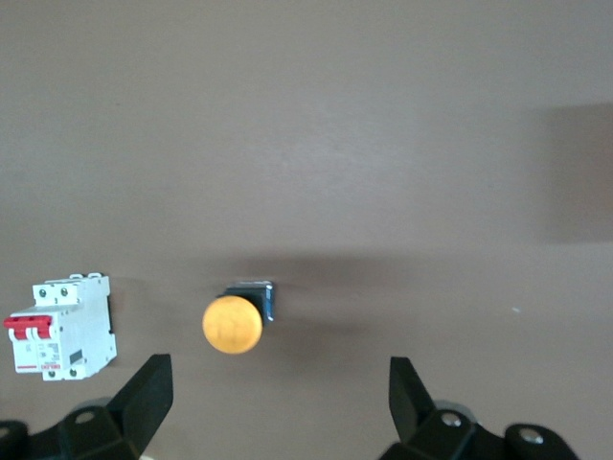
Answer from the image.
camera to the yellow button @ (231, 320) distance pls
~24.4 centimeters

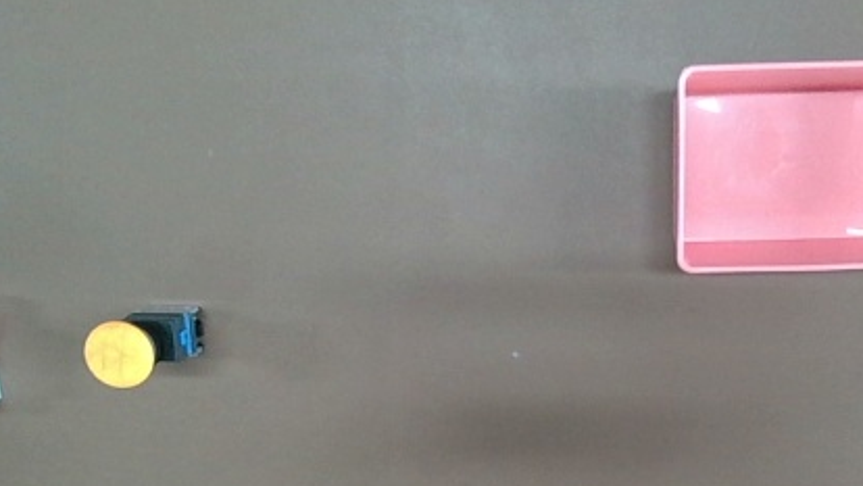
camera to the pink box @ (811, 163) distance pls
~49.8 centimeters

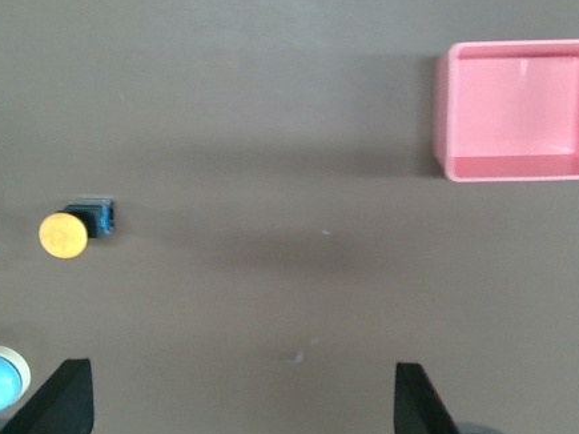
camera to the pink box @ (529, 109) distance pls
~47.0 centimeters

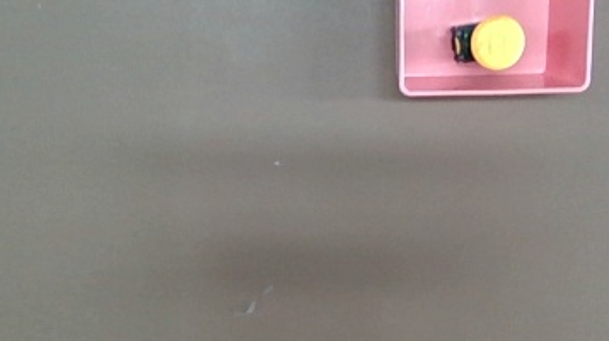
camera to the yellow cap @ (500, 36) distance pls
~46.7 centimeters

